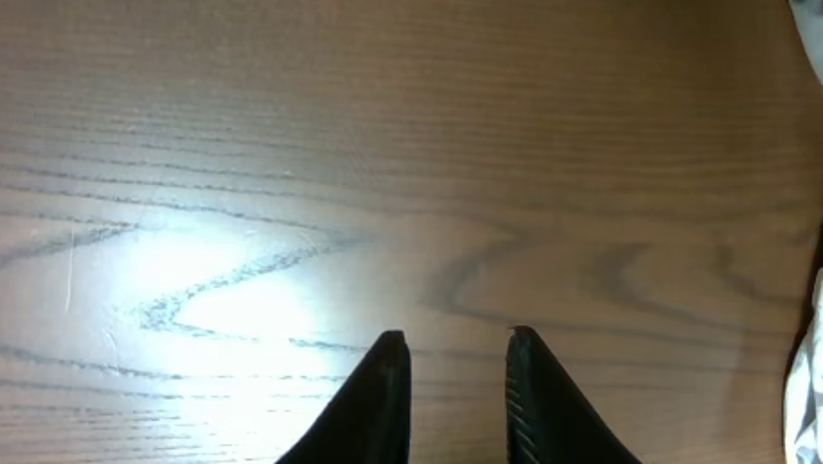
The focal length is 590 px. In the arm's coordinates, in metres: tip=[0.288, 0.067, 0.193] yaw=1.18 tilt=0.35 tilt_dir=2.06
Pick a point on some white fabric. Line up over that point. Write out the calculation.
White fabric: pixel (814, 358)
Going straight down, the gripper lands at: (365, 166)
Gap right in the image ≈ 0.268 m
Gap up in the image ≈ -0.126 m
Image right, in the arm's axes = (cos(yaw), sin(yaw)) = (cos(1.18), sin(1.18)) = (0.381, 0.925)
Image up, in the arm's axes = (-sin(yaw), cos(yaw)) = (-0.925, 0.381)
Move = gap right · image right + gap up · image up = 0.268 · (0.381, 0.925) + (-0.126) · (-0.925, 0.381) = (0.219, 0.200) m
Goal = tip + move = (0.288, 0.067) + (0.219, 0.200) = (0.507, 0.267) m
Length of the move = √(0.219² + 0.200²) = 0.297 m
Lined up already (within 0.02 m)? 0.297 ≥ 0.02, so no
